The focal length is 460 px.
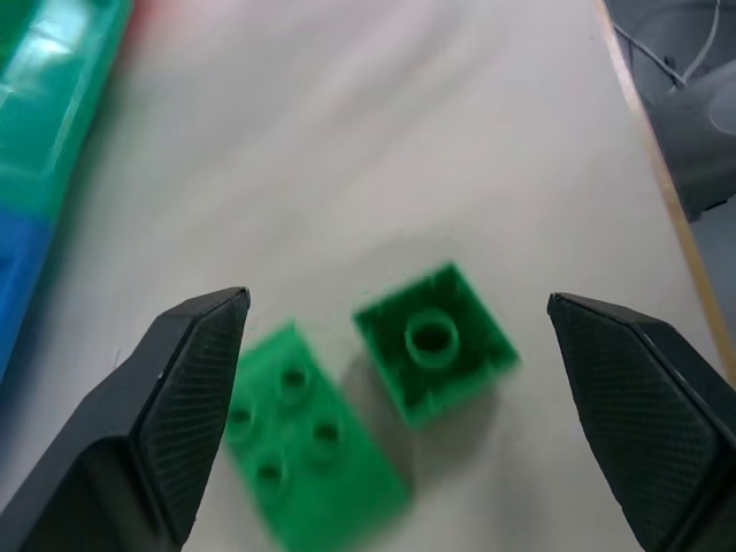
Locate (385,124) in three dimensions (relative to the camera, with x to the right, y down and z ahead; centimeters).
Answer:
(0.7, -6.0, 17.7)

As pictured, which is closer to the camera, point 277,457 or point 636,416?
point 636,416

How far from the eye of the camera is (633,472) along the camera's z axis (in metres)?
0.072

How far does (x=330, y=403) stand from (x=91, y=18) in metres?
0.195

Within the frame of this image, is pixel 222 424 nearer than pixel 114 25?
Yes

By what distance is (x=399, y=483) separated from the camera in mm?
110

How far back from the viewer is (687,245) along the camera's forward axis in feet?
0.425

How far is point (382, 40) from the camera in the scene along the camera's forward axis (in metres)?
0.200

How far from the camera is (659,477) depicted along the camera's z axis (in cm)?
6.6

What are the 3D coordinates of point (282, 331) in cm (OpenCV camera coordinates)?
(-2.5, 1.5, 13.0)

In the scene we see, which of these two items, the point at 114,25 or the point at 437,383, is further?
the point at 114,25

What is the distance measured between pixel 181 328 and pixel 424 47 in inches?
6.62

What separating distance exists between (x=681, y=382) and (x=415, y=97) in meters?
0.147

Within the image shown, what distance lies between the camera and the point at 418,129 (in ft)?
0.564

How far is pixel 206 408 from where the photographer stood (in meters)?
0.075

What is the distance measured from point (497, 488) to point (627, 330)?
5.5cm

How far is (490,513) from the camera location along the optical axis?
10.6 centimetres

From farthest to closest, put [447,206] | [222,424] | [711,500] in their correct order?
[447,206]
[222,424]
[711,500]

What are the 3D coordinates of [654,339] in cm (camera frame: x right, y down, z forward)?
(4.5, 1.0, 7.1)

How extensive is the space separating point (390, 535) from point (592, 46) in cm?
18.3

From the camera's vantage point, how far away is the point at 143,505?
0.062 m

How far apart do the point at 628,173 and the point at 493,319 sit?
7.3cm

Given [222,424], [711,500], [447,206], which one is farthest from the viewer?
[447,206]
